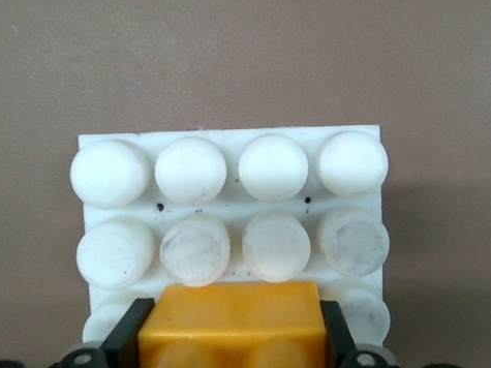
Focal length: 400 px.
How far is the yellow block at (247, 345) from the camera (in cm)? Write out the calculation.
Real size ≈ 5.7 cm
Opposite edges: (140, 345), (325, 345)
Apparent size = 325 - 140 = 185 px
Depth = focal length × real size / apparent size = 400 × 5.7 / 185 = 12.3 cm
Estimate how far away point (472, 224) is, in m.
0.176
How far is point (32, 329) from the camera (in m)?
0.169
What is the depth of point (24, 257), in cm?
16.6
